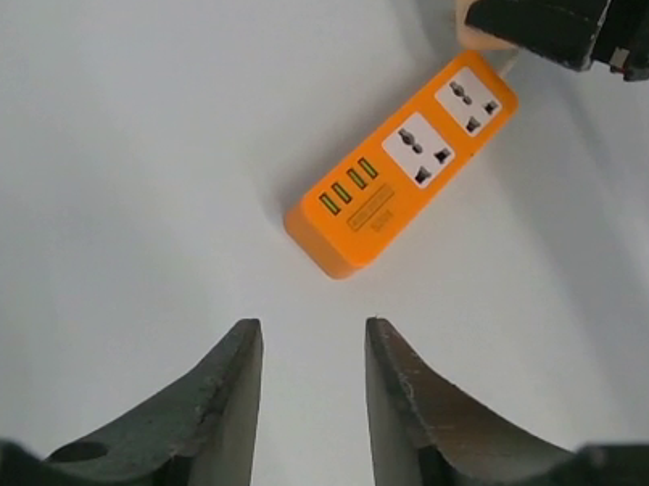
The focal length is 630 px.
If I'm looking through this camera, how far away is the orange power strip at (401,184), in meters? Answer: 0.343
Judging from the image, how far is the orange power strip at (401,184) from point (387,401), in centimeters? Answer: 25.3
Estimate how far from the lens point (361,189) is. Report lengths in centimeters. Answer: 33.5
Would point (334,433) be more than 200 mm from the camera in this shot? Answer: Yes
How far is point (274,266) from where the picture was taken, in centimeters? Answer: 33.9
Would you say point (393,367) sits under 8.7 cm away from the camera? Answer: No
